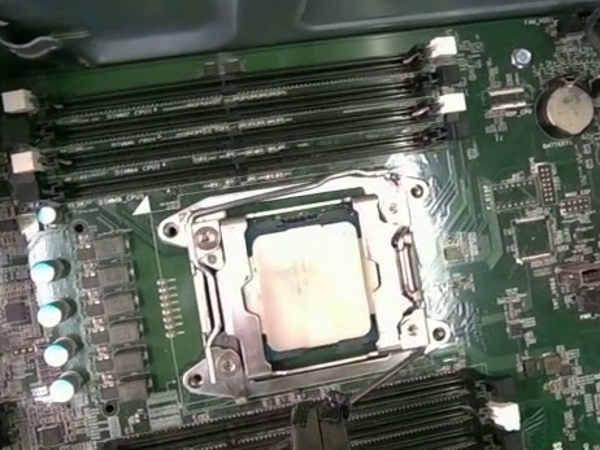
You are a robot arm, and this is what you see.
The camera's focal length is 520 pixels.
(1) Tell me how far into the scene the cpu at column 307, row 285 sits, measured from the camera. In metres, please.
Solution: 0.188 m.
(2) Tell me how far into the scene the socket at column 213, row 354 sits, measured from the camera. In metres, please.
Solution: 0.187 m.
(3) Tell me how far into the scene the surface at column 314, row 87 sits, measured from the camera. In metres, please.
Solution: 0.197 m.
